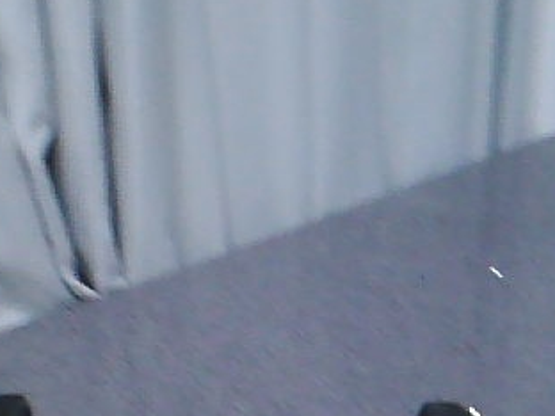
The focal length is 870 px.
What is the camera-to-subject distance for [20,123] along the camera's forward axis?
55.2cm

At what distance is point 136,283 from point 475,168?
0.401m

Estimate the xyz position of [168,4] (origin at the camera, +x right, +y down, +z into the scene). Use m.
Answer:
(-0.080, -0.148, 0.636)

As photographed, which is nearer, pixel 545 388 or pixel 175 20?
pixel 545 388

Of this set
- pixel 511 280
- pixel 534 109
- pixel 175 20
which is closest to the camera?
pixel 175 20

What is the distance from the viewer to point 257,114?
737mm

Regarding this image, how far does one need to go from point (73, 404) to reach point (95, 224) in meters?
0.139

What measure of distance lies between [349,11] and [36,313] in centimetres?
35.1

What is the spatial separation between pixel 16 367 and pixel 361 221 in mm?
344

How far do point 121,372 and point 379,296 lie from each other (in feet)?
0.686

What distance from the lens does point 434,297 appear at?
669 millimetres

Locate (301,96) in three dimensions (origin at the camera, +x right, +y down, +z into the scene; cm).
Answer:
(2.0, -9.4, 74.5)

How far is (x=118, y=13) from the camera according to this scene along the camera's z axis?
59.2cm

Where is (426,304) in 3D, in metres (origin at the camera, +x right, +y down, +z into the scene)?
(0.110, 0.072, 0.658)

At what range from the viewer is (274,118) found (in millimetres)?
746

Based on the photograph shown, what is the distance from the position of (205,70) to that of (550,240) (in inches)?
12.82

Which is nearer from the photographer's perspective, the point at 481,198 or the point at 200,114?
the point at 200,114

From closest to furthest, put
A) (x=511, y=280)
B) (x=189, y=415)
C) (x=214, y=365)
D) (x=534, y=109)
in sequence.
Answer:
(x=189, y=415), (x=214, y=365), (x=511, y=280), (x=534, y=109)

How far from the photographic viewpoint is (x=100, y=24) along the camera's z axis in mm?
593

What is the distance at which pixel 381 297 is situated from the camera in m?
0.668

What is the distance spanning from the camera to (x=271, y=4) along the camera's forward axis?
2.310 ft

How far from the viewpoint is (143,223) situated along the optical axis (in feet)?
2.163
